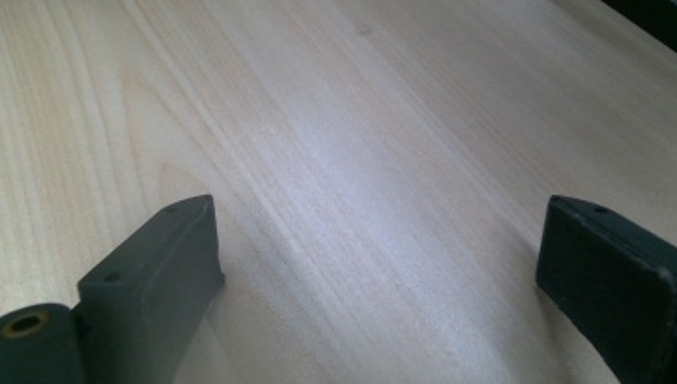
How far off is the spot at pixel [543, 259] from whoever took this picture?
~9.0 cm.
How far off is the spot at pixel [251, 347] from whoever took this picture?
~9.5 cm.
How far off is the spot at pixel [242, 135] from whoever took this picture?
~12.4 cm.
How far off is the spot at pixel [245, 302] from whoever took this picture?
~10.0 cm.
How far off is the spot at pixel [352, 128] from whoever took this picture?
~12.4 cm.
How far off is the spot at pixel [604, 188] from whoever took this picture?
~11.2 cm.
